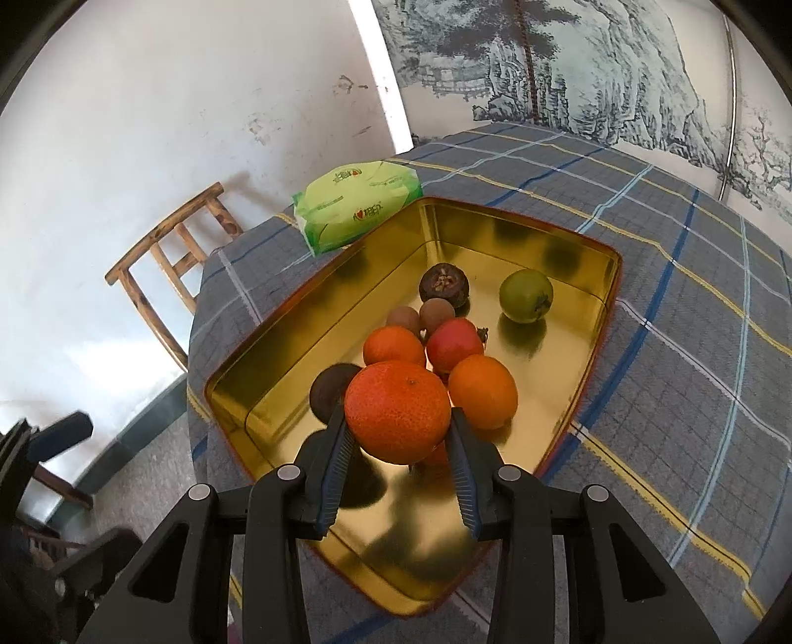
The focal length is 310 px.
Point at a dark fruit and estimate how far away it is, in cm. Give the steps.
Pixel: (444, 280)
Opposite edges: (421, 278), (468, 290)
Span in pixels = sqrt((468 - 421)^2 + (290 - 278)^2) = 49 px
True span: about 3.6 cm
Distance = focal length * true span / span in pixels = 310 * 3.6 / 49 = 22.8 cm
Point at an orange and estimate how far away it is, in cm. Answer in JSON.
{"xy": [397, 405], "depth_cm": 10.2}
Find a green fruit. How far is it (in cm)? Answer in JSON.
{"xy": [526, 292], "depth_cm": 17.8}
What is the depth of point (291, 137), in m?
0.78
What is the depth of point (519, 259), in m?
0.23
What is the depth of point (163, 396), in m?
0.97
